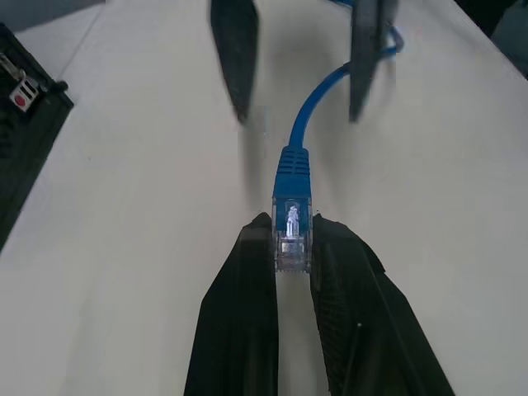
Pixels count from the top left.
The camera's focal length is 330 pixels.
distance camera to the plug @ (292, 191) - 9.5 centimeters.
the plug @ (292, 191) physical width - 1.1 centimeters.
